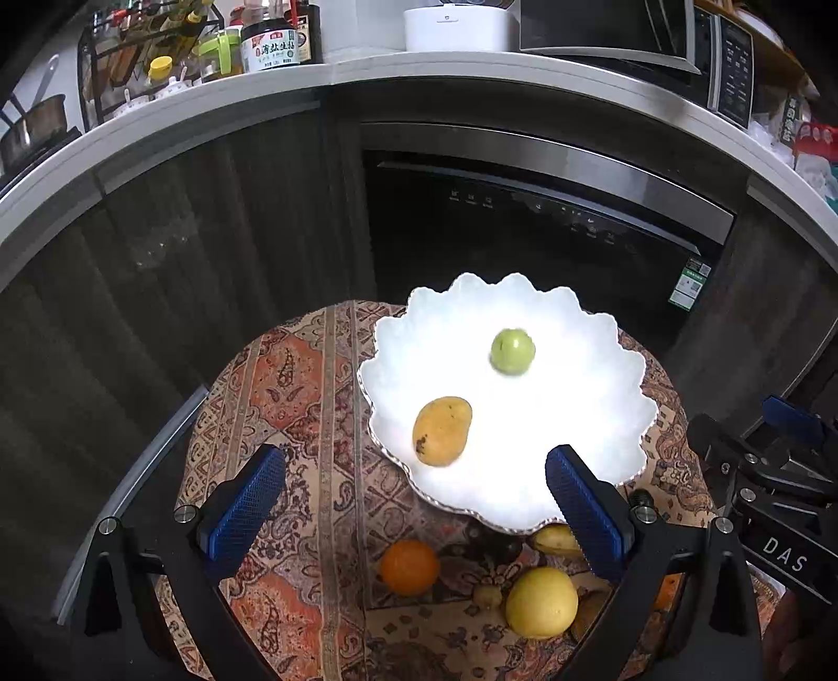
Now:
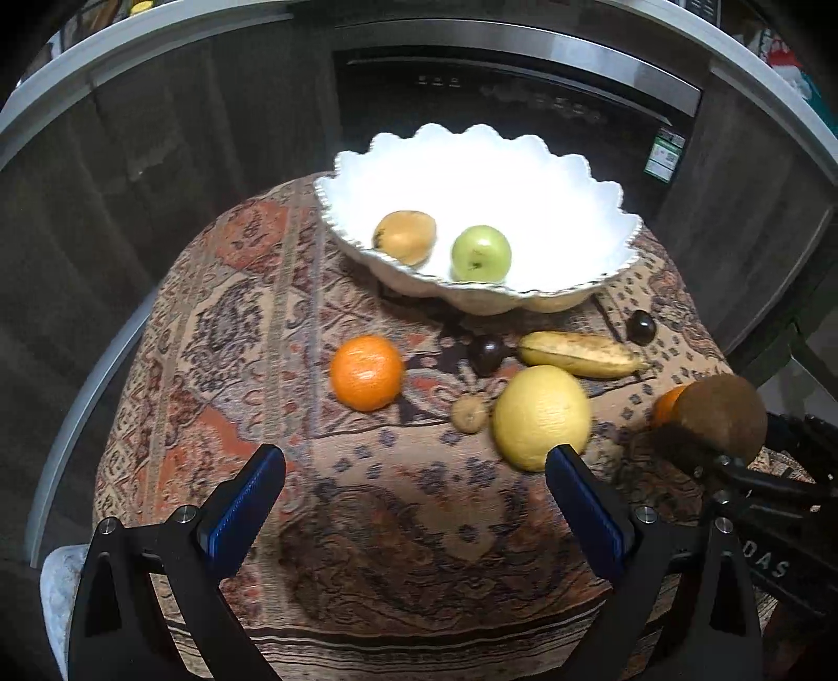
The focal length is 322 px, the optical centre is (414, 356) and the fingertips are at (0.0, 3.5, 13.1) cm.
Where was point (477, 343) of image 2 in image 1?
[498, 538]
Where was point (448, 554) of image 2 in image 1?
out of view
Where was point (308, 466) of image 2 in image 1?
[363, 629]
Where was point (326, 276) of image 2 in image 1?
[366, 456]
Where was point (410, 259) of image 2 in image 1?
[447, 463]
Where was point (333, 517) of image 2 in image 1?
[382, 661]
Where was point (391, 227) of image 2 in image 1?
[432, 434]
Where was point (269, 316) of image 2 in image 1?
[316, 495]
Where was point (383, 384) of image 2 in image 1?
[422, 580]
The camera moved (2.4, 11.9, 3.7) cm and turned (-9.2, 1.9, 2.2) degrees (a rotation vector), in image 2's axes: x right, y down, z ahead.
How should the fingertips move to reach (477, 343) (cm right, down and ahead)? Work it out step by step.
Match in image 1: (498, 538)
Lens distortion: too large to triangulate
Depth by eye ≈ 20.4 cm
Right of the camera = (x − centre x) × depth ÷ focal length = (477 − 414) × 20.4 ÷ 322 = 4.0 cm
Down from the camera = (y − centre y) × depth ÷ focal length = (343 − 356) × 20.4 ÷ 322 = -0.8 cm
Offset = (right, down, depth) − fingertips = (4.0, -0.8, 20.4) − (0.0, 3.5, 13.1) = (4.0, -4.3, 7.3) cm
Between the fingers? no
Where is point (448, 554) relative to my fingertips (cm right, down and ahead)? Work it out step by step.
Match in image 1: out of view, so can't triangulate
Depth by eye ≈ 15.1 cm
Right of the camera ≈ 1.8 cm
Down from the camera ≈ 10.8 cm
Offset = (right, down, depth) − fingertips = (1.8, 10.8, 15.1) − (0.0, 3.5, 13.1) = (1.8, 7.3, 2.0) cm
Between the fingers? no
